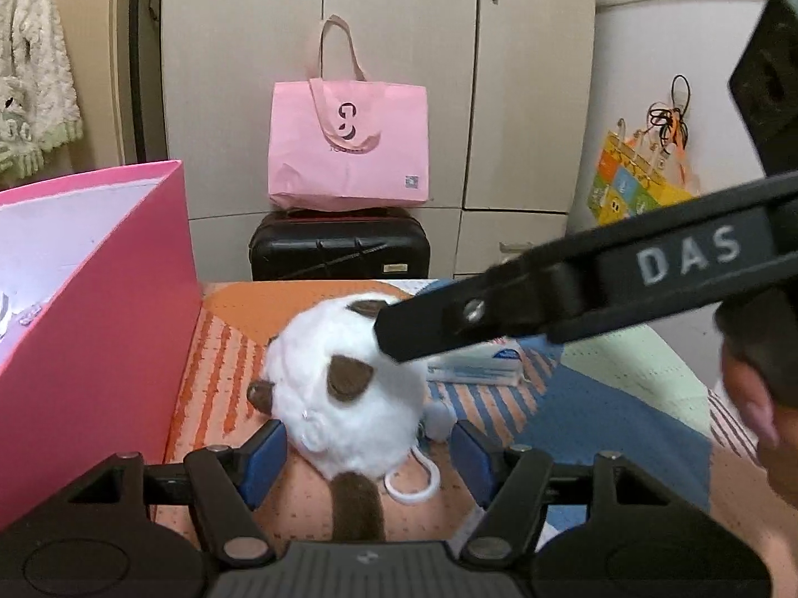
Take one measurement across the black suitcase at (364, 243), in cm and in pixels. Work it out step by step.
Real size: about 34.3 cm
Opposite edges: (249, 245), (428, 243)
Size in pixels = sqrt((428 - 249)^2 + (245 - 243)^2) = 179 px
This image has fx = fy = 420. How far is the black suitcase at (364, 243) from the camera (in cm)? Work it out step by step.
Depth = focal length * real size / size in pixels = 420 * 34.3 / 179 = 80.5 cm
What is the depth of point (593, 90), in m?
0.848
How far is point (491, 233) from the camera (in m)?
1.041
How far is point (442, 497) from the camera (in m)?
0.172
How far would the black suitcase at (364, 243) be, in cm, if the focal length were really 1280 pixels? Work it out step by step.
Depth = focal length * real size / size in pixels = 1280 * 34.3 / 179 = 245.3 cm
